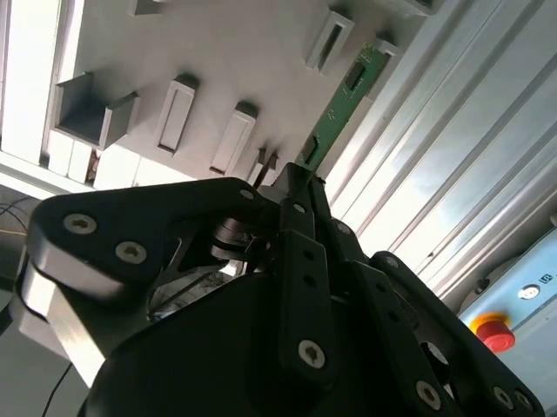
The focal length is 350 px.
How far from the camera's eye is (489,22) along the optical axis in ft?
0.746

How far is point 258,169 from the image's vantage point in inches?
10.20

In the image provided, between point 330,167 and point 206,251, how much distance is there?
19.1 cm

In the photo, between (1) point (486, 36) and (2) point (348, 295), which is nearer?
(2) point (348, 295)

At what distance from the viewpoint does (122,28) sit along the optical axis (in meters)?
0.232

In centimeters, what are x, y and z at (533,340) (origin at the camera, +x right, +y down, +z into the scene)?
(25.7, 13.5, 34.1)

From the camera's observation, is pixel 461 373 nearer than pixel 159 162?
Yes

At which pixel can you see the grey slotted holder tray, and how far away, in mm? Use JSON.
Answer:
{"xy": [218, 52], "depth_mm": 238}

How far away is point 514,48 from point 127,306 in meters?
0.285

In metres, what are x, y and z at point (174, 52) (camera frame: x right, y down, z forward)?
(-0.072, -0.107, 0.239)

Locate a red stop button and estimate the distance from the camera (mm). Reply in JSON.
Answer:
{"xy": [489, 330], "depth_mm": 305}

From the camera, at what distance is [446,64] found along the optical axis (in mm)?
243

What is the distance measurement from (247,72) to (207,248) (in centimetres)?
17.3

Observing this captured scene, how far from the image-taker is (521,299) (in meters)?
0.303

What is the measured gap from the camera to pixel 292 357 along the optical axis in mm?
63

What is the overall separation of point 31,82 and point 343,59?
0.236 m

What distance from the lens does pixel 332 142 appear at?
16.3 centimetres

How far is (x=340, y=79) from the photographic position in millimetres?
245

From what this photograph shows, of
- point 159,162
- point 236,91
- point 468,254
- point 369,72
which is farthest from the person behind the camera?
point 468,254
